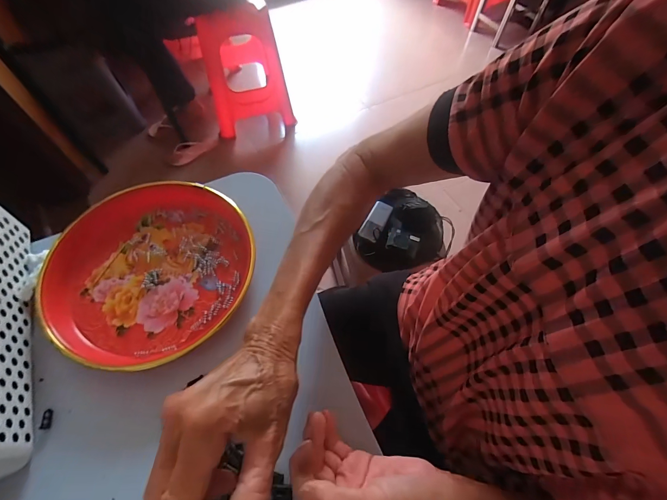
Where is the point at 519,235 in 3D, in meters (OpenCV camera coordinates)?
(0.132, -0.010, 0.231)

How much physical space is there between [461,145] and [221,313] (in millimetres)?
285

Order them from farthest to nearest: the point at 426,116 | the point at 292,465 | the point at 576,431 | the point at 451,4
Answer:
the point at 451,4 > the point at 426,116 > the point at 292,465 > the point at 576,431

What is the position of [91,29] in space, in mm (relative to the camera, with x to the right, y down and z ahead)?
(-923, -843, 1239)

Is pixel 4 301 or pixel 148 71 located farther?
pixel 148 71

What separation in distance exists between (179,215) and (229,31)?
127.0 centimetres

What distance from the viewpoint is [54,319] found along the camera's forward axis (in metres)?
0.339

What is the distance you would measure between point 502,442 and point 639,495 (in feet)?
0.293

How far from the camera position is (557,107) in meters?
0.197

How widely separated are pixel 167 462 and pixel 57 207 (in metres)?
1.465

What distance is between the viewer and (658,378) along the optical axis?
16.3 cm

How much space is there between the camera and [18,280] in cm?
34.3

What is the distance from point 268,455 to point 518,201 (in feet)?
0.803

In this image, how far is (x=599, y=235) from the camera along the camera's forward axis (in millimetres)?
180

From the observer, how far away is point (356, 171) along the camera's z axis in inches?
12.73

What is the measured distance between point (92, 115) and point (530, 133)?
67.99 inches

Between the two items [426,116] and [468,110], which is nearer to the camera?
[468,110]

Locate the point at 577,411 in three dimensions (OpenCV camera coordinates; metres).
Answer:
(0.153, 0.102, 0.204)

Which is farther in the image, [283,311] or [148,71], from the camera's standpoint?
[148,71]

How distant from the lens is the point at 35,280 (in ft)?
1.152

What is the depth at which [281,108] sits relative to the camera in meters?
1.528

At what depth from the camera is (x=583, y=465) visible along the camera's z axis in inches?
8.28

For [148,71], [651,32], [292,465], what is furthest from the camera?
[148,71]
